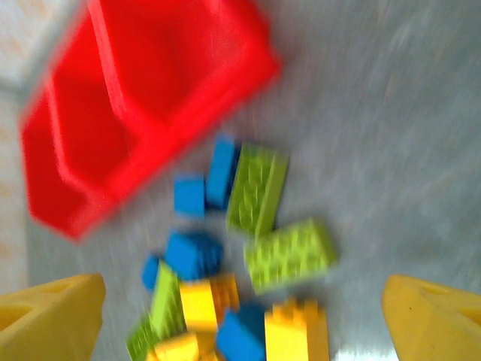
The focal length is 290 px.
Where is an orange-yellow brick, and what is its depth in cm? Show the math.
Location: (296, 326)
Endpoints: (265, 329), (327, 329)
Span in pixels = 327 − 265 = 62 px
Physical span ≈ 4.2 cm
Distance = focal length × physical span / span in pixels = 290 × 4.2 / 62 = 19.6 cm
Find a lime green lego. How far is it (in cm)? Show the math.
Location: (261, 172)
Endpoints: (247, 232), (266, 148)
Span in pixels = √((266 − 247)² + (232 − 148)²) = 86 px
Physical span ≈ 7.0 cm
Distance = focal length × physical span / span in pixels = 290 × 7.0 / 86 = 23.6 cm
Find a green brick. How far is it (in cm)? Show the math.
Location: (167, 321)
Endpoints: (159, 265), (169, 336)
Span in pixels = √((169 − 159)² + (336 − 265)²) = 72 px
Physical span ≈ 6.8 cm
Distance = focal length × physical span / span in pixels = 290 × 6.8 / 72 = 27.4 cm
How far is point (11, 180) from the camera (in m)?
0.694
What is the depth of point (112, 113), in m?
0.375
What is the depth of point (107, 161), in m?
0.335
